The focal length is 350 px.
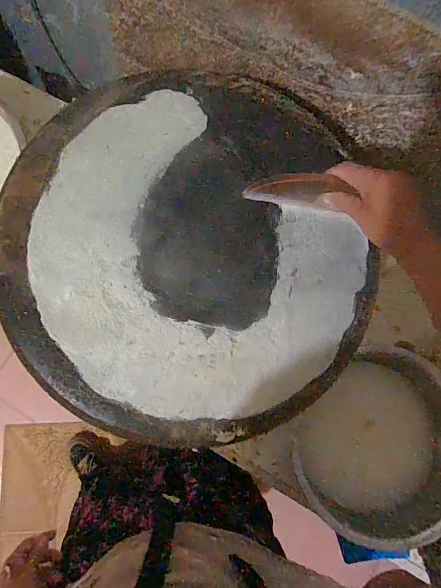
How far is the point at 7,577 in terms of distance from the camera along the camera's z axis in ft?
1.545

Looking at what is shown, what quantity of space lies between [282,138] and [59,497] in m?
1.294

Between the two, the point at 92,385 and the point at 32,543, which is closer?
the point at 92,385

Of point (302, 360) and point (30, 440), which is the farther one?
point (30, 440)

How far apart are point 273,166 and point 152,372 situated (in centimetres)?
34.4

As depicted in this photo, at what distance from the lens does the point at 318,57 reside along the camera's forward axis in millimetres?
557

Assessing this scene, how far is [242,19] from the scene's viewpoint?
1.879 ft

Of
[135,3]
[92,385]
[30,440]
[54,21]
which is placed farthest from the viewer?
[30,440]

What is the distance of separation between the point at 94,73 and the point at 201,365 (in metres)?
0.803

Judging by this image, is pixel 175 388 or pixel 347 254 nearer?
pixel 175 388

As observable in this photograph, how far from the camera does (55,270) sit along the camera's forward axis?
1.516 ft

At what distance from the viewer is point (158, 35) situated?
0.675 metres

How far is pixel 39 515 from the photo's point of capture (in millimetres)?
1142

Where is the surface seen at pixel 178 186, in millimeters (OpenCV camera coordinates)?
(-62, -154, 503)

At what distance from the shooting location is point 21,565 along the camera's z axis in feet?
1.603

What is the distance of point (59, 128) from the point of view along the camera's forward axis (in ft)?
1.649

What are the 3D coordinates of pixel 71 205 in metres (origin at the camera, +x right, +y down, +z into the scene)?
(-0.211, -0.125, 0.481)

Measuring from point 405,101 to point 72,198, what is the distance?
0.522 m

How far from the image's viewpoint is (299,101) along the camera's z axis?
566mm

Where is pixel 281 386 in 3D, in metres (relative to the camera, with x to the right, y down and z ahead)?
(0.080, 0.125, 0.484)

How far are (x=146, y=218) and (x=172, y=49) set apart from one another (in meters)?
0.421

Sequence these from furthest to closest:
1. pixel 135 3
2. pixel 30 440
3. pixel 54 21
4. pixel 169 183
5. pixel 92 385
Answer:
1. pixel 30 440
2. pixel 54 21
3. pixel 135 3
4. pixel 169 183
5. pixel 92 385

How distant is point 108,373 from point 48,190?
26.9cm
